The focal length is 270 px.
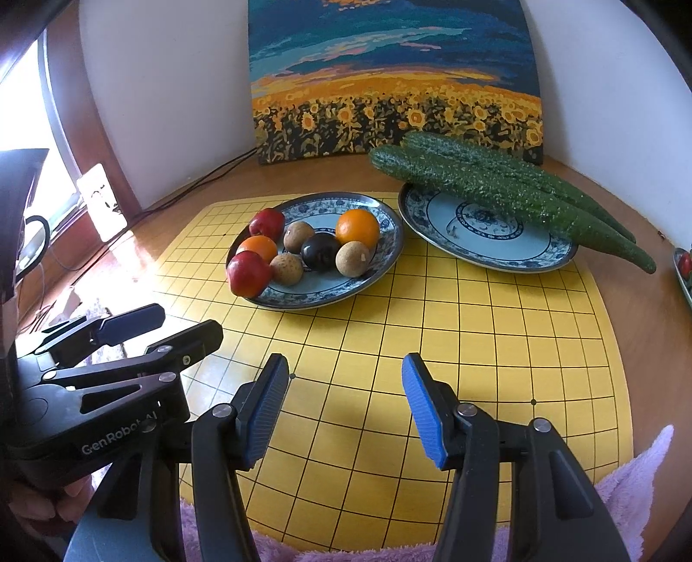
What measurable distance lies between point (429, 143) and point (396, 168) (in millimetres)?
63

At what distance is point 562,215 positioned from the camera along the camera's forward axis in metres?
0.149

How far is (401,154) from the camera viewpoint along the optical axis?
224 millimetres

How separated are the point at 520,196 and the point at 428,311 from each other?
0.400ft

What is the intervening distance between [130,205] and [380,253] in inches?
21.48

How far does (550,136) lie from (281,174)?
0.487m

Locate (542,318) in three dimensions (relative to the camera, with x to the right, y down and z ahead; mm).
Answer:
(135, 19, 146)

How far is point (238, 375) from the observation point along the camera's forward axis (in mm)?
154

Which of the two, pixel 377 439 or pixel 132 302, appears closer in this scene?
pixel 377 439

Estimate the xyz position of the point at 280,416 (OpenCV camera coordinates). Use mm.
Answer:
(-37, 71, 133)

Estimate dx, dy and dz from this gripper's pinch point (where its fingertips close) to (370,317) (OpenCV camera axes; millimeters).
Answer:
(14, -18, 42)

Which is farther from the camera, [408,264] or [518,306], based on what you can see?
[408,264]

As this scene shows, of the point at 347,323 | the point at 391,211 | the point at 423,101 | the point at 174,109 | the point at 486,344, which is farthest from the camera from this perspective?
the point at 174,109

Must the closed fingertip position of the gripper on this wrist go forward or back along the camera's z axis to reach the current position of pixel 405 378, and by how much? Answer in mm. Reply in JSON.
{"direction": "back", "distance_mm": 19}

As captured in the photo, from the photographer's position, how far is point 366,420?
0.416 feet

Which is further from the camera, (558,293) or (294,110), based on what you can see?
(294,110)

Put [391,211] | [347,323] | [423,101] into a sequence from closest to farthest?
1. [347,323]
2. [391,211]
3. [423,101]

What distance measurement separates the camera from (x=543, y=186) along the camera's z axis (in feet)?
0.579

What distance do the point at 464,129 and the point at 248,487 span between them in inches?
18.76

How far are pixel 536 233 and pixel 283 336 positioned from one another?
232mm

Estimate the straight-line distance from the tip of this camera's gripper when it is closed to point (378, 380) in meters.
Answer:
0.025

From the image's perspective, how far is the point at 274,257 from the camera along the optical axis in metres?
0.185

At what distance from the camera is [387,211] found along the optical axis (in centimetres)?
22.3

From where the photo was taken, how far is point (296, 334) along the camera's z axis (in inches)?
6.71

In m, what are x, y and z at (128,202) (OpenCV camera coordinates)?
(-0.460, -0.184, 0.395)

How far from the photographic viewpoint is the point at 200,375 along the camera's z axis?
156 millimetres

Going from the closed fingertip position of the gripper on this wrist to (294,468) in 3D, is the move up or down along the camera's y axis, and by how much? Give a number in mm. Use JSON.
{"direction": "down", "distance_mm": 55}
